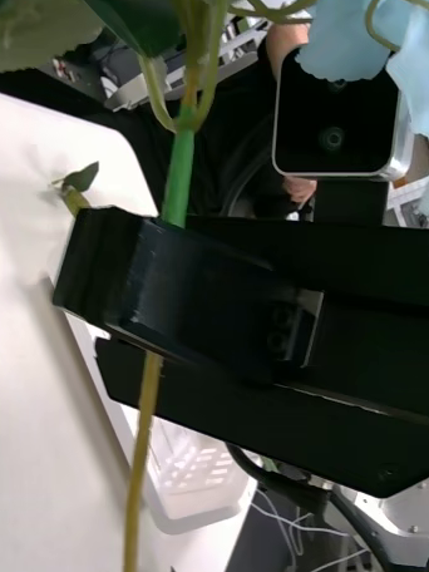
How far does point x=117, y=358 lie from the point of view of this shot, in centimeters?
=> About 15.6 cm
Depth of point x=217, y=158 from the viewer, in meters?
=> About 1.374 m
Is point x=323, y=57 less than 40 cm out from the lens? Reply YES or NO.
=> YES
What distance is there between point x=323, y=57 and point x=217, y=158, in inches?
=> About 49.0 in
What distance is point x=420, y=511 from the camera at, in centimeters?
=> About 29.5 cm
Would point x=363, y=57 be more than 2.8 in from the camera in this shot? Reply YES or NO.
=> YES
